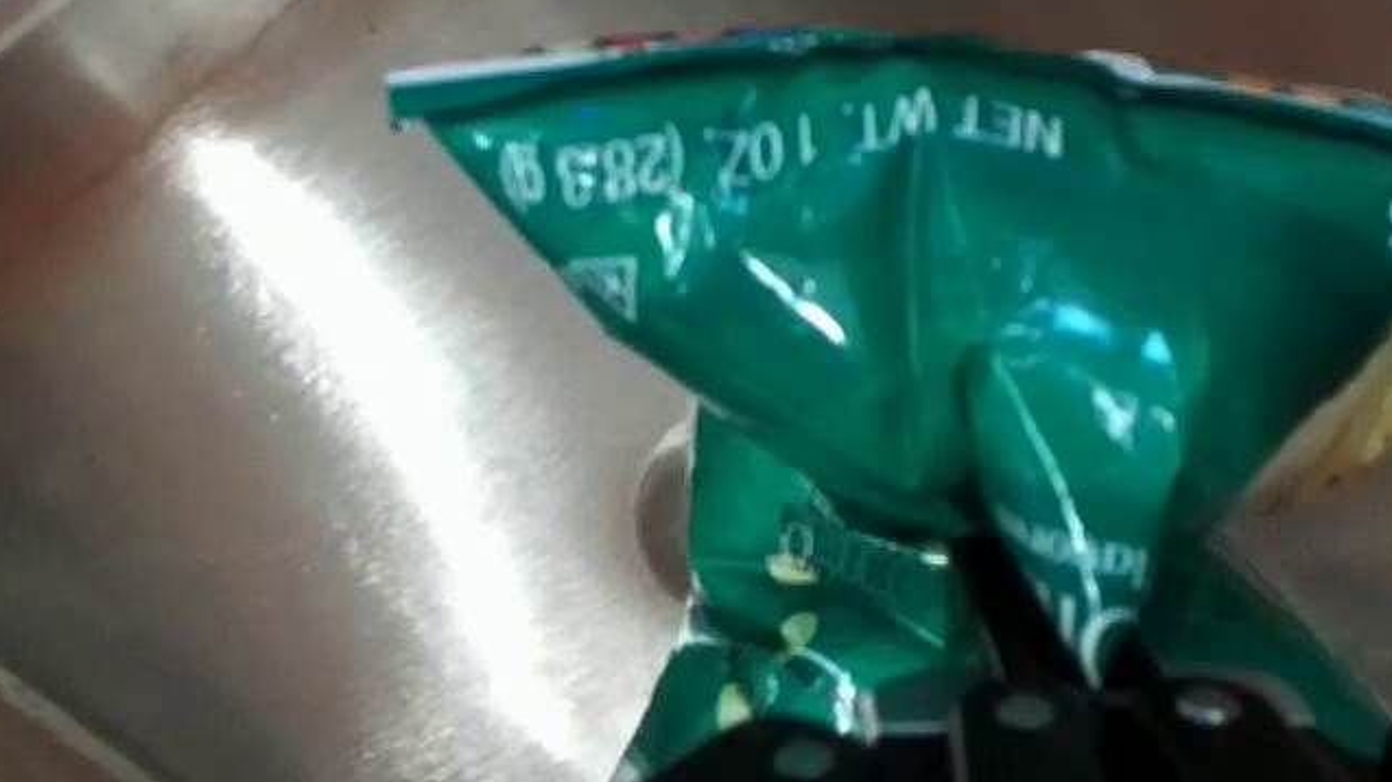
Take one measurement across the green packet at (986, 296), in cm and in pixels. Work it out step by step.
Real size ≈ 4.9 cm
Opposite edges: (869, 533), (1108, 54)
Size in the image = √((1108 - 869)² + (533 - 54)²) = 535 px
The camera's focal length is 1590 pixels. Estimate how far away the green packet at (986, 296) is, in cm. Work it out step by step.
Distance from the camera = focal length · real size / size in the image = 1590 · 4.9 / 535 = 14.6 cm
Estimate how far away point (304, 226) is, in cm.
31.8
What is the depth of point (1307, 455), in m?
0.146
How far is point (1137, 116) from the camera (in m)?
0.140
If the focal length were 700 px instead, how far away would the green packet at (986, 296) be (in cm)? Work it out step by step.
Distance from the camera = focal length · real size / size in the image = 700 · 4.9 / 535 = 6.4 cm
